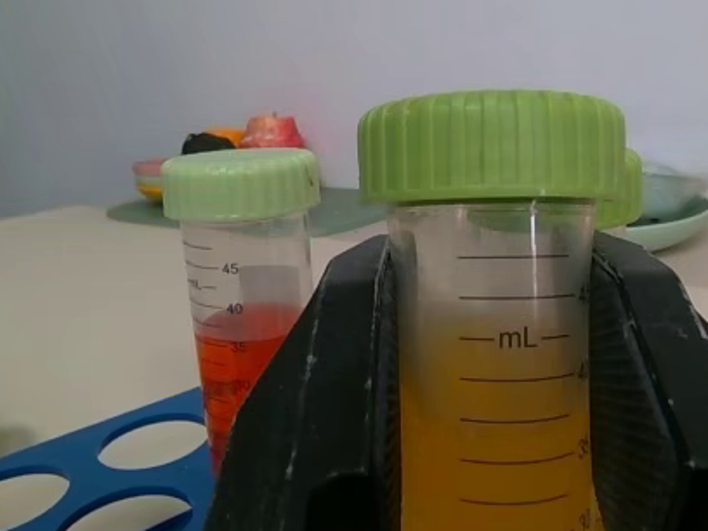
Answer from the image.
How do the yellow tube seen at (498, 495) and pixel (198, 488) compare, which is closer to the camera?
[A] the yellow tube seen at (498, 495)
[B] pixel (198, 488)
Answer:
[A]
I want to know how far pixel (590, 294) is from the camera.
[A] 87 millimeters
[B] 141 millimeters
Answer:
[A]
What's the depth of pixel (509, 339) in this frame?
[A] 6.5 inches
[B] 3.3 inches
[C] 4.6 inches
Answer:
[B]
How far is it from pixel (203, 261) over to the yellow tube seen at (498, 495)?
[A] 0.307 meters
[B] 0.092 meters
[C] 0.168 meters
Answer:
[B]
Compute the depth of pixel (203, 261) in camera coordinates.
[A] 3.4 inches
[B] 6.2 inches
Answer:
[B]
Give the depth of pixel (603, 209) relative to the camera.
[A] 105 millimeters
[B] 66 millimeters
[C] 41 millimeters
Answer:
[A]
